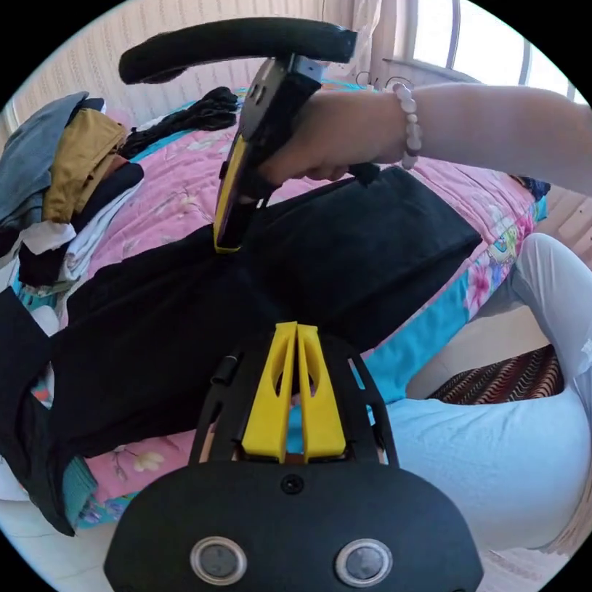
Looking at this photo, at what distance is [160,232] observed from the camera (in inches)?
10.59

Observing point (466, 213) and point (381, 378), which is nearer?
point (381, 378)

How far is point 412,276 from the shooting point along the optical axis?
190mm

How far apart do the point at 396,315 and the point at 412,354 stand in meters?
0.088

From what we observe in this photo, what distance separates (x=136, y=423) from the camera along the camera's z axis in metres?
0.132

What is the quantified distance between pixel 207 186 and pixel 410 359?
0.415 meters

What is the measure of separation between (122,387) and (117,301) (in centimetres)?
10.3

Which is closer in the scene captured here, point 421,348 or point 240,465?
point 240,465

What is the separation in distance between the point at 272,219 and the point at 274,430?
21.5cm

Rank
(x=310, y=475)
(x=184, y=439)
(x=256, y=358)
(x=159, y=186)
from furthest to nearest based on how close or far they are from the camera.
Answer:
(x=159, y=186)
(x=184, y=439)
(x=256, y=358)
(x=310, y=475)

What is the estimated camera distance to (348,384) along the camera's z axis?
0.078 metres

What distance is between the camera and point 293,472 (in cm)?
4.2

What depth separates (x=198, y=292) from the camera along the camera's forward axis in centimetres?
18.6

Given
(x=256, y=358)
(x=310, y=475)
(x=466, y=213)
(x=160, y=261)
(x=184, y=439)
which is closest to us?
(x=310, y=475)

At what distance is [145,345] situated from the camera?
0.535 ft

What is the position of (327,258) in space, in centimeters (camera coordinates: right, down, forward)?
(3.0, -3.6, 19.5)

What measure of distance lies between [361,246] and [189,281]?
0.177 m

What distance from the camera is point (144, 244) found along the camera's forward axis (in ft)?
0.864

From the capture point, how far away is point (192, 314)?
177mm

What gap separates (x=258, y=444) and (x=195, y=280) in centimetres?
17.5

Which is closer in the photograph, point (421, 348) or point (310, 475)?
point (310, 475)

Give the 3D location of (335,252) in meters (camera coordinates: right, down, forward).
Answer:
(0.038, -0.043, 0.198)

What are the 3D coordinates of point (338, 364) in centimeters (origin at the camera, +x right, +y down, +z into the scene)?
(2.0, 3.1, 8.8)
